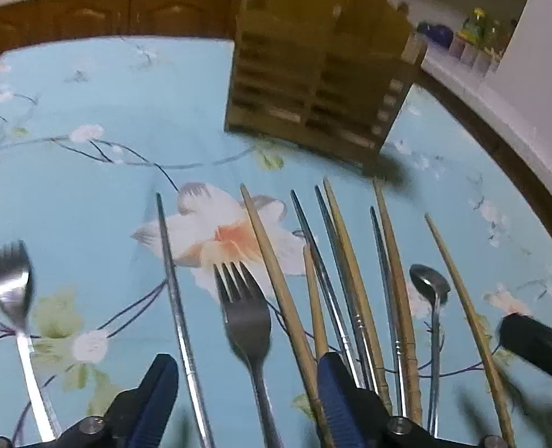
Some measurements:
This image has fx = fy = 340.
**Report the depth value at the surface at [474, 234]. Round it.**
Roughly 30cm.

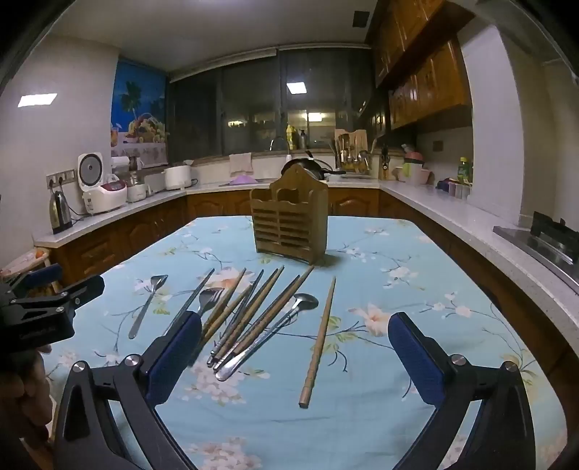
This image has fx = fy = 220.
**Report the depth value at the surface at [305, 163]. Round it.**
Roughly 150cm.

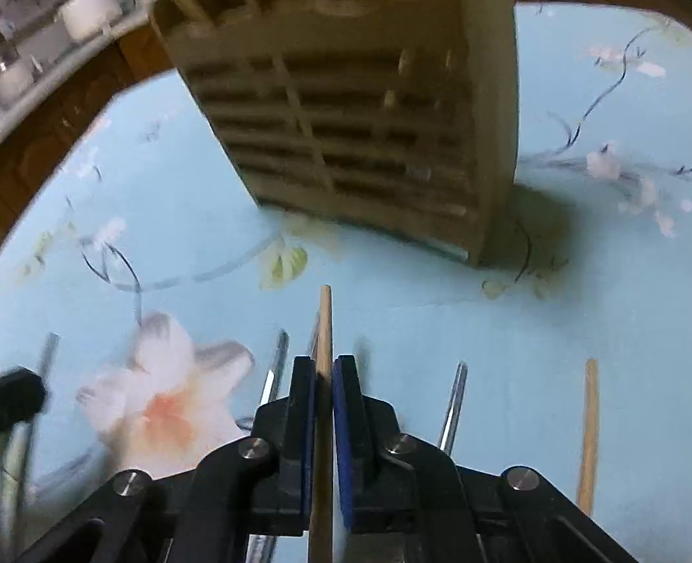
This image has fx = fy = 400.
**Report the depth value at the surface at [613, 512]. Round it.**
Roughly 10cm.

